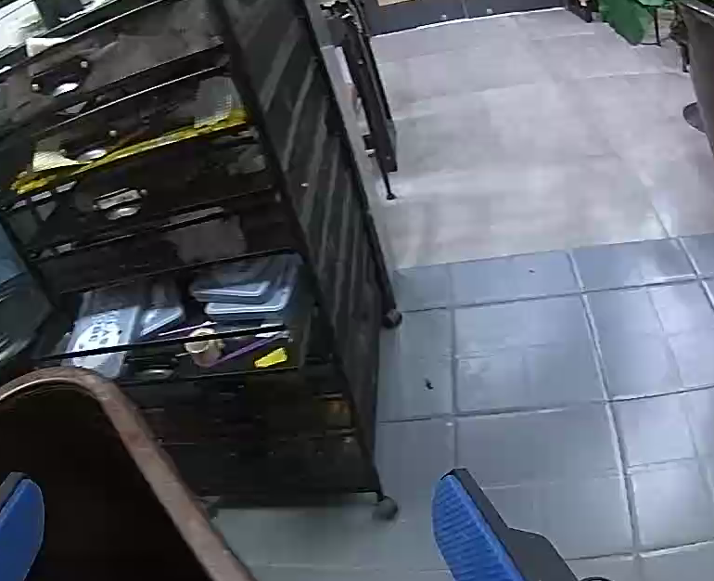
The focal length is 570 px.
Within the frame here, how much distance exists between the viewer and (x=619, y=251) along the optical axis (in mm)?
1330

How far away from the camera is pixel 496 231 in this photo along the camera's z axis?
1.585 meters

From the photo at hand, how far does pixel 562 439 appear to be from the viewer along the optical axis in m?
0.952

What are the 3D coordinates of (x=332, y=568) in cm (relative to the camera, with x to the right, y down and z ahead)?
(-2.6, 44.6, 84.7)

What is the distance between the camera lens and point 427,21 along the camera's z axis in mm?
3779

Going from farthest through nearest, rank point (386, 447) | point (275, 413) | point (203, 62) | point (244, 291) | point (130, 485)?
1. point (386, 447)
2. point (275, 413)
3. point (244, 291)
4. point (203, 62)
5. point (130, 485)

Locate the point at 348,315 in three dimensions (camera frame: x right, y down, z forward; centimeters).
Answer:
(-1.2, 3.3, 77.8)

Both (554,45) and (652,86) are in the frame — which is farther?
(554,45)

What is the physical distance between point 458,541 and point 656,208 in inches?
66.29

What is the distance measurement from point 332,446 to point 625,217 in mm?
1148

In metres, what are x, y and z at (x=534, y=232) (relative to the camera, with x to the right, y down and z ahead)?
(0.498, -0.163, 1.535)

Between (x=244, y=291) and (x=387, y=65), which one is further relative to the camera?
(x=387, y=65)

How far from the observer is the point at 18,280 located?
34.92 inches

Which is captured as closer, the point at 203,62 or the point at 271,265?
the point at 203,62

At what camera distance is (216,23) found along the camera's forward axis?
1.448ft

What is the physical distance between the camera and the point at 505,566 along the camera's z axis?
8.4 centimetres

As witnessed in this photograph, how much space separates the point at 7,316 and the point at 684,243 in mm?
1502

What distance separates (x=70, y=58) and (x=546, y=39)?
3150 mm

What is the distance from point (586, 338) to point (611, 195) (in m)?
0.682

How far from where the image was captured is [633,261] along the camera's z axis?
1.290m

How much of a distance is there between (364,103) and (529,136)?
62.8 cm

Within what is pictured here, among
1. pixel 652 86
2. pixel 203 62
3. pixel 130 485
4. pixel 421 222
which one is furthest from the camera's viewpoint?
pixel 652 86

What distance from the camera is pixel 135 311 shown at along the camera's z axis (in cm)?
66.6
